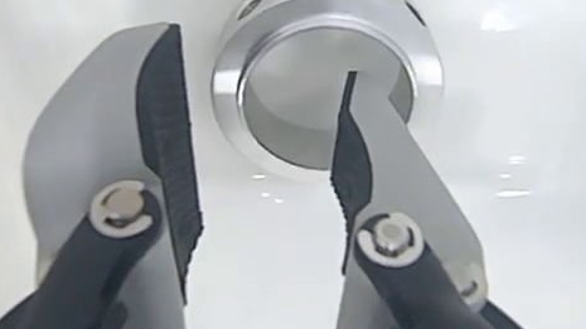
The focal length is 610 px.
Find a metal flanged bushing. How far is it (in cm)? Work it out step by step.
Position in the image: (319, 24)
Endpoints: (218, 123), (417, 12)
Apparent size = sqrt((417 - 218)^2 + (123 - 12)^2) = 228 px
Real size: about 4.8 cm
Depth = focal length * real size / apparent size = 610 * 4.8 / 228 = 12.8 cm
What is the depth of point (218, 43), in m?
0.133
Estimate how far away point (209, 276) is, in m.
0.183
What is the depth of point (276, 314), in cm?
19.2
